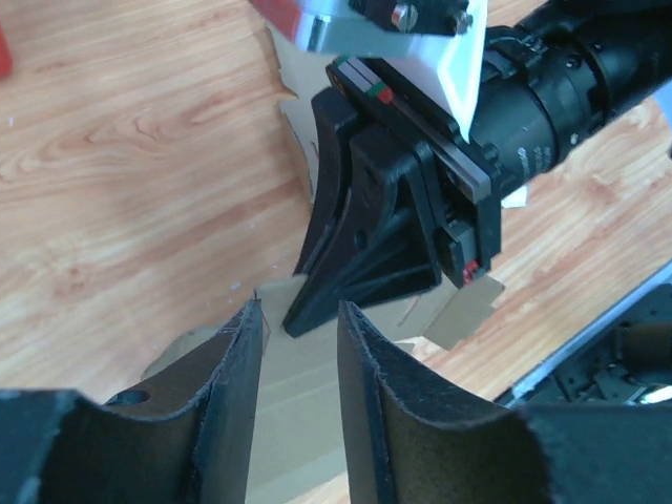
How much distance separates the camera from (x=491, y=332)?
456mm

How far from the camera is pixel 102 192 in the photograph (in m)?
0.352

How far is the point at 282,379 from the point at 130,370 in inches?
5.86

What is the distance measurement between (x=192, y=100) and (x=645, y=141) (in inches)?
21.19

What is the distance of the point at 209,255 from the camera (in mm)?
373

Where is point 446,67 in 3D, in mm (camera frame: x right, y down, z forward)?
(31, -51, 129)

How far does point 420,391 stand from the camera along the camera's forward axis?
8.1 cm

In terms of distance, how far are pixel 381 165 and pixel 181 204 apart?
26.9 cm

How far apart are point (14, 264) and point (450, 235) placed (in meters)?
0.319

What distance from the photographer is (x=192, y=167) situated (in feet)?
1.250

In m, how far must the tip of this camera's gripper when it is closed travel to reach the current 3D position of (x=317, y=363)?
0.127

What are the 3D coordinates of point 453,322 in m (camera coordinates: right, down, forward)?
(0.075, 0.046, 0.299)

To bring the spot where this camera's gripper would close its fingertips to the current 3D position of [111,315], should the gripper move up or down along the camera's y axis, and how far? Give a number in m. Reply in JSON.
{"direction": "down", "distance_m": 0.030}

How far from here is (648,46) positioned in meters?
0.168

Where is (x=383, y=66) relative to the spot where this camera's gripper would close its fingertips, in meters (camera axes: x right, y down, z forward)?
(0.029, -0.082, 0.009)

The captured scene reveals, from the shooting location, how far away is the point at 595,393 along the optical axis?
0.473m

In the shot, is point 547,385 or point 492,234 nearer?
point 492,234

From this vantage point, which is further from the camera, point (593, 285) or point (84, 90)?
point (593, 285)

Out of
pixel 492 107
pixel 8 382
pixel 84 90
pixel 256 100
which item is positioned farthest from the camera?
pixel 256 100

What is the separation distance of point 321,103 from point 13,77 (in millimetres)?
320

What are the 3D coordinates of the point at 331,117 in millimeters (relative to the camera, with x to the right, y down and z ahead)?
(-2, -48, 162)

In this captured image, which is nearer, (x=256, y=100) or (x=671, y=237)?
(x=256, y=100)

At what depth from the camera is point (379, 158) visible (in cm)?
14.8

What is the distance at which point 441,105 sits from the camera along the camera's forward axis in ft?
0.475

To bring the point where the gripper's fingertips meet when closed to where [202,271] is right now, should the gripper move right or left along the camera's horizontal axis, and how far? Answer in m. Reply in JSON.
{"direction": "left", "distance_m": 0.099}

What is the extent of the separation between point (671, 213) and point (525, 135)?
52.4 cm

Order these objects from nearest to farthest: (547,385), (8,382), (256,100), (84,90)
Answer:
(8,382) < (84,90) < (256,100) < (547,385)
